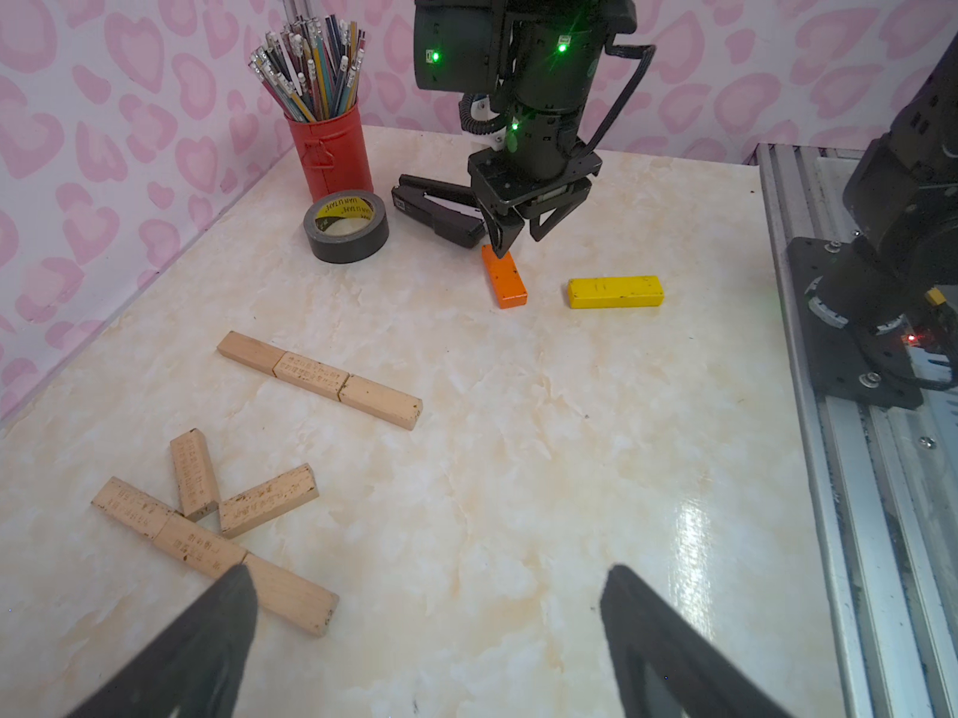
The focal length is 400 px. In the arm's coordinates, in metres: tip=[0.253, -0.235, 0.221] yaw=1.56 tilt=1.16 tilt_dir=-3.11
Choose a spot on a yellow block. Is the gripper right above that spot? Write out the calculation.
Yellow block: pixel (614, 293)
Spot straight below the gripper: (459, 662)
Gap right in the picture ≈ 0.174 m
Gap up in the picture ≈ 0.286 m
Picture right, in the arm's axes = (cos(yaw), sin(yaw)) = (cos(1.56), sin(1.56)) = (0.011, 1.000)
Picture up, in the arm's axes = (-sin(yaw), cos(yaw)) = (-1.000, 0.011)
Move = gap right × picture right + gap up × picture up = 0.174 × (0.011, 1.000) + 0.286 × (-1.000, 0.011) = (-0.284, 0.177) m
Target = tip + move = (0.253, -0.235) + (-0.284, 0.177) = (-0.031, -0.058) m
Length of the move = √((-0.284)² + 0.177²) = 0.335 m
Lined up (within 0.02 m)? 0.335 ≥ 0.02, so no
